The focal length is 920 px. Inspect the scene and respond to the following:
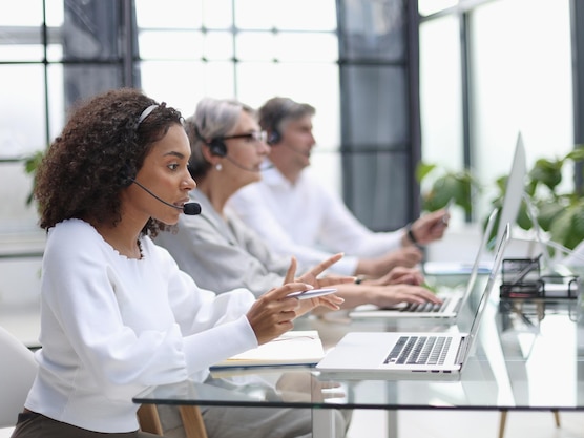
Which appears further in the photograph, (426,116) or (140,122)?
(426,116)

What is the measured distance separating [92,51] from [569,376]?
4211mm

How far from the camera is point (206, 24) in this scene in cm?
550

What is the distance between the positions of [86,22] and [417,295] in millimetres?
3385

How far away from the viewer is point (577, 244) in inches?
162

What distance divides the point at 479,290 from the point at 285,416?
0.96m

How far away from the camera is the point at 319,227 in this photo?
4319 mm

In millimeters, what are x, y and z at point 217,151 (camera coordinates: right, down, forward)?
(-233, -211, 2898)

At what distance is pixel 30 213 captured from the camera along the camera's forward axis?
528 cm

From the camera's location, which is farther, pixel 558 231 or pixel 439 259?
pixel 439 259

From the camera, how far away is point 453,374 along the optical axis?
5.29ft

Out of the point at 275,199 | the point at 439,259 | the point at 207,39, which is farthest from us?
the point at 439,259

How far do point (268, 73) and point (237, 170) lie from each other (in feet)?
9.42

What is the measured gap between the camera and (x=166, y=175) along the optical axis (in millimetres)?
1888

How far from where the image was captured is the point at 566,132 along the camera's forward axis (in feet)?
18.7

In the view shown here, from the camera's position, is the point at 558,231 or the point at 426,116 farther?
the point at 426,116

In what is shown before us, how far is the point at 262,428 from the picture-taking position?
218cm

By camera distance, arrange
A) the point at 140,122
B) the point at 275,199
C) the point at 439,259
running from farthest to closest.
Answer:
1. the point at 439,259
2. the point at 275,199
3. the point at 140,122

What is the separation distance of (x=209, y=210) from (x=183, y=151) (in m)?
0.88

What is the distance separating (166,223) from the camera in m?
1.92

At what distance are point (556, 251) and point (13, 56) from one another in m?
3.11

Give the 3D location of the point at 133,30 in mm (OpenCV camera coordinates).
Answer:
(-922, -1096, 5379)

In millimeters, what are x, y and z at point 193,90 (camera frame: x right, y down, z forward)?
(-586, -764, 5496)
